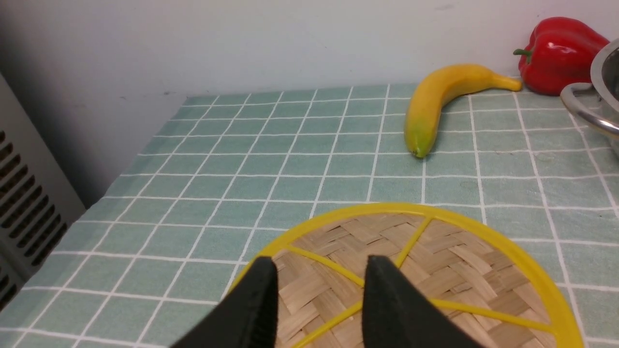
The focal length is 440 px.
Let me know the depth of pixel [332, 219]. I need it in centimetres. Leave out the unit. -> 34.0
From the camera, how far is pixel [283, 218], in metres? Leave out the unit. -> 0.370
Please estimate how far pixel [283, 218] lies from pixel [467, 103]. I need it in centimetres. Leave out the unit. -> 24.6
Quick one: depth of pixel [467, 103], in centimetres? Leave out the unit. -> 47.2
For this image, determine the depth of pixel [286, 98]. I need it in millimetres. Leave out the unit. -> 545
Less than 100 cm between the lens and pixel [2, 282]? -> Yes
